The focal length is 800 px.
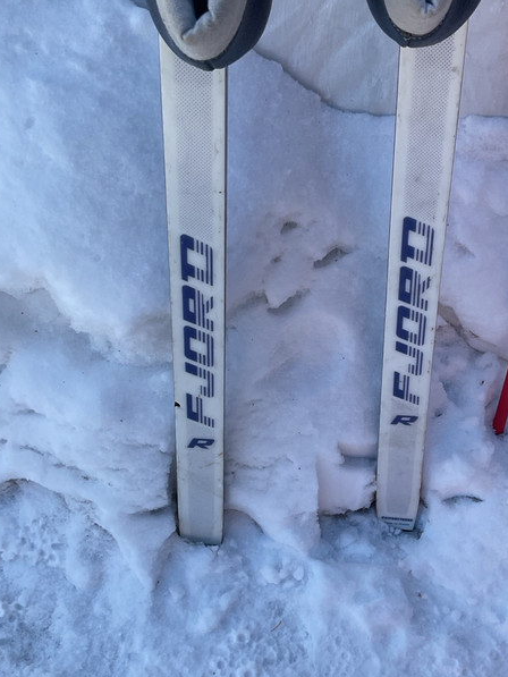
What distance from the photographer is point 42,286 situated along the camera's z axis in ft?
3.48

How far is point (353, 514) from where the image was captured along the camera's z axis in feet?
3.98

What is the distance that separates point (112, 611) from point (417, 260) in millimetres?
637

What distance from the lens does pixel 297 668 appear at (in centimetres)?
108

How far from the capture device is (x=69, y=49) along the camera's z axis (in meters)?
1.02

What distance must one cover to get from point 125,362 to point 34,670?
424mm

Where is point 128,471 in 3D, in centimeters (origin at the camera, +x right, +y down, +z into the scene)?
(-17, 18, 112)

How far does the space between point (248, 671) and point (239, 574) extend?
0.13 meters

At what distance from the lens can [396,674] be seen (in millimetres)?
1062

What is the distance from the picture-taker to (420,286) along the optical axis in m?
1.03

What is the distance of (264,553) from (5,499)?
401 millimetres

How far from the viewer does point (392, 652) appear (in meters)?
1.08

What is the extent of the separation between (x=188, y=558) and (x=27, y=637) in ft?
0.78

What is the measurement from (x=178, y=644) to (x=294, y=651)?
0.51 feet

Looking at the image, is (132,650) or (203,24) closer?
(203,24)

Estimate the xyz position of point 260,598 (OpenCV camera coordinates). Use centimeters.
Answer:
(1, 36, 113)

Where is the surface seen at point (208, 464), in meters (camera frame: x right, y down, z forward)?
(-0.06, 0.17, 1.11)

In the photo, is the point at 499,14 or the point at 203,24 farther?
the point at 499,14

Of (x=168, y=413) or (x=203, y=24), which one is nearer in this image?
(x=203, y=24)

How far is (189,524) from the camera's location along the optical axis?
45.8 inches

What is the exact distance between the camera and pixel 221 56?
2.47 ft
